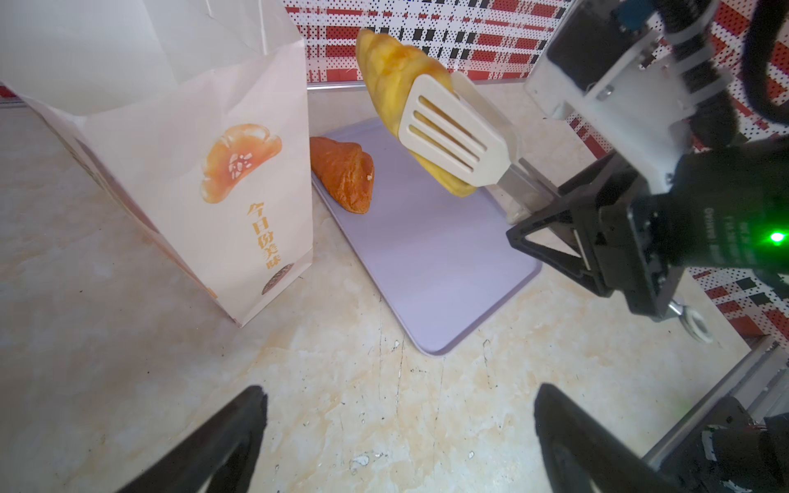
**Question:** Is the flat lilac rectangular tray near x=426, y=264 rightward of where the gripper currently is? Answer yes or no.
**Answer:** yes

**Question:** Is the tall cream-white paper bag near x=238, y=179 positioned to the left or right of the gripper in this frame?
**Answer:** left

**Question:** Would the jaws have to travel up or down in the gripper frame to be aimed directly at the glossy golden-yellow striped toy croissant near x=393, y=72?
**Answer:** up

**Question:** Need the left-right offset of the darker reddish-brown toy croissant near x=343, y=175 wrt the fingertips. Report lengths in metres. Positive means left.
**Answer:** 0.077

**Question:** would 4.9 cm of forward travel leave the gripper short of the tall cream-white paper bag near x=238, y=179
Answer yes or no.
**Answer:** yes

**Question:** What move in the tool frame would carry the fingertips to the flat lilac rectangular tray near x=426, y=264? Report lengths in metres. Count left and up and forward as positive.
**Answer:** -0.044, -0.125, 0.296

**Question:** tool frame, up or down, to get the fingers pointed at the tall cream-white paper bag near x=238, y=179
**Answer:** up

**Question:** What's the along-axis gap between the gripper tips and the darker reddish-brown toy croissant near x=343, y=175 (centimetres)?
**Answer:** 34.1

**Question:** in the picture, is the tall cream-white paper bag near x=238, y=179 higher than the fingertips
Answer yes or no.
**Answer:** yes

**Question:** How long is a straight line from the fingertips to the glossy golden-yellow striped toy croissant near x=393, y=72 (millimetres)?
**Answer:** 204

